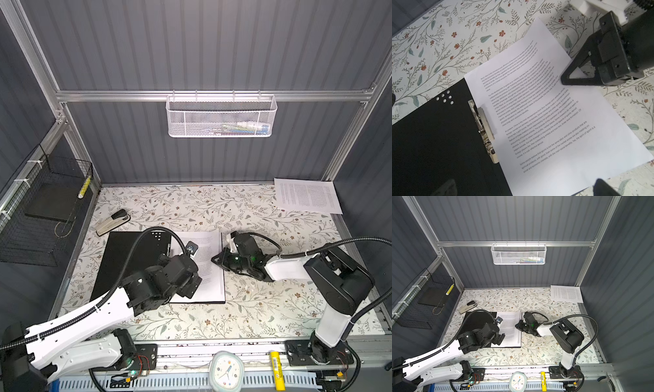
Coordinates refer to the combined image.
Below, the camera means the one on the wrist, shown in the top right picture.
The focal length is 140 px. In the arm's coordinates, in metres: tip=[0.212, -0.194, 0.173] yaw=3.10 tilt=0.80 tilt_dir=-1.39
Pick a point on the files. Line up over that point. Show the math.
Files: pixel (551, 134)
Going straight down, the gripper lands at: (543, 168)
Offset right in the picture ≈ 0.017 m
Offset up in the picture ≈ 0.055 m
Picture right, in the arm's axes = (cos(yaw), sin(yaw)) = (cos(3.10), sin(3.10)) = (-0.999, 0.042)
Picture up, in the arm's axes = (-sin(yaw), cos(yaw)) = (-0.042, -0.999)
Move = offset right * picture right + offset up * picture up = 0.017 * (-0.999, 0.042) + 0.055 * (-0.042, -0.999) = (-0.019, -0.054) m
New position = tip + move = (0.212, -0.194) + (-0.019, -0.054) = (0.193, -0.248) m
Length of the move = sqrt((-0.019)^2 + (-0.054)^2) = 0.057 m
Already lined up (within 0.02 m)? 0.057 >= 0.02, so no
